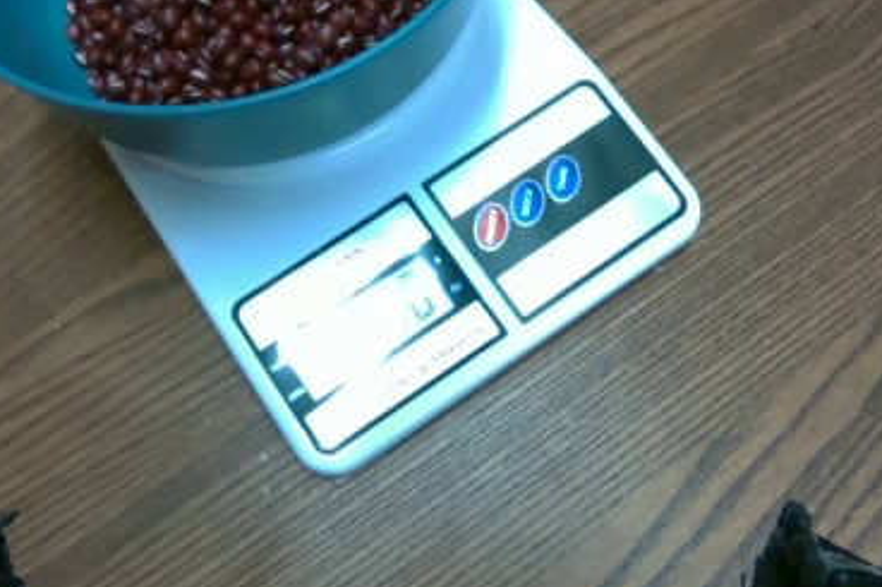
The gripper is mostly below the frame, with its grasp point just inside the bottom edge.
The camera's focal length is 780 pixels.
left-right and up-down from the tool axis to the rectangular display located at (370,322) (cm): left 0.8, down 4.4
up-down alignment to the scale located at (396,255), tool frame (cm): down 2.7
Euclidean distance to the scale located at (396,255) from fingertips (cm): 16.0
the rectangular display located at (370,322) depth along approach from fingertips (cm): 14.4
